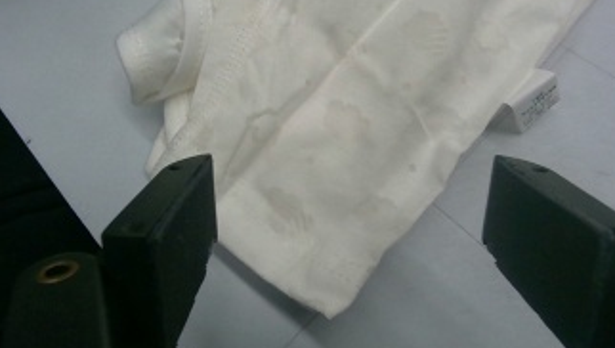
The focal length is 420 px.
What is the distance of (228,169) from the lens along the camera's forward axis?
0.501 ft

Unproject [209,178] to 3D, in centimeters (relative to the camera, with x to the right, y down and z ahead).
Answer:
(-2.3, 0.1, 9.7)

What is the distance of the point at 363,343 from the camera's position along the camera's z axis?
0.15 m

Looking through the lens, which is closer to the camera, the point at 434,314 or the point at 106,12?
the point at 434,314

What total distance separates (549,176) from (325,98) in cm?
8.8

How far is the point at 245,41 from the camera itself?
0.15 m

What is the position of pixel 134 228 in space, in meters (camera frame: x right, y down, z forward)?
(-0.029, 0.009, 0.070)

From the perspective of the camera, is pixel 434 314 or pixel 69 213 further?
pixel 69 213

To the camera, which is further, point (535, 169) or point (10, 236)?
point (10, 236)

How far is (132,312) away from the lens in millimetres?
69

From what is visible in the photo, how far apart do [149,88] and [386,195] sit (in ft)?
0.33

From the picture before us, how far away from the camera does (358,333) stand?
15.1 centimetres

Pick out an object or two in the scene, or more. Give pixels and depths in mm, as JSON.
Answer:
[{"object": "garment", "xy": [358, 94], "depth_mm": 156}]

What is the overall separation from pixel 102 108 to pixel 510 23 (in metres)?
0.19

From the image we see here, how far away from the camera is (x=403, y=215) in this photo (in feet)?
0.48

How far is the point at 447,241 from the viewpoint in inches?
6.17

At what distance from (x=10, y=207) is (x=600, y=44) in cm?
28.4

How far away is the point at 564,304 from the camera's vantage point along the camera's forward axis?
0.246 ft
